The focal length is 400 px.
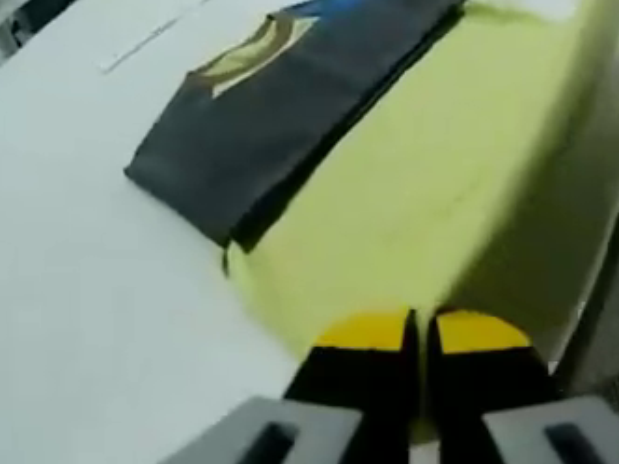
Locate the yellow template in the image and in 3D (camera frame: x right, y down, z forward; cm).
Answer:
(437, 172), at (8.2, -3.8, 24.3)

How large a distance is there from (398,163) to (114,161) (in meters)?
0.271

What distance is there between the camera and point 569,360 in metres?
0.166

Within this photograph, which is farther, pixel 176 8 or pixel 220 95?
pixel 176 8

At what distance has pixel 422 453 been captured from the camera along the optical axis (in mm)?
170

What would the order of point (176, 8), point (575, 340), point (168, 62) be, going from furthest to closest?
point (176, 8) → point (168, 62) → point (575, 340)

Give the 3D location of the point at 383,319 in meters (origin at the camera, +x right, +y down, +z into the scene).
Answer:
(0.020, 0.025, 0.108)

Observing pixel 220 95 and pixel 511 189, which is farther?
pixel 220 95

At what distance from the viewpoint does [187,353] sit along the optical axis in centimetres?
23.0

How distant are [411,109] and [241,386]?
0.225 m

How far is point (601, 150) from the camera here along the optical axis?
21.0 cm

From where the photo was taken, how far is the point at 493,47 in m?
0.290

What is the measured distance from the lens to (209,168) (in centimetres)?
29.3

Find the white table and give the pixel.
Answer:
(45,284)

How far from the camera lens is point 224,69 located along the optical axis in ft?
1.203

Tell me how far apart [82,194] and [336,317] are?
0.277 metres

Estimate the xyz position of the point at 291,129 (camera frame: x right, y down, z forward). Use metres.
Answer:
(-0.014, -0.075, 0.289)

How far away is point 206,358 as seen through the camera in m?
0.226

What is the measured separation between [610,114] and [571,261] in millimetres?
134
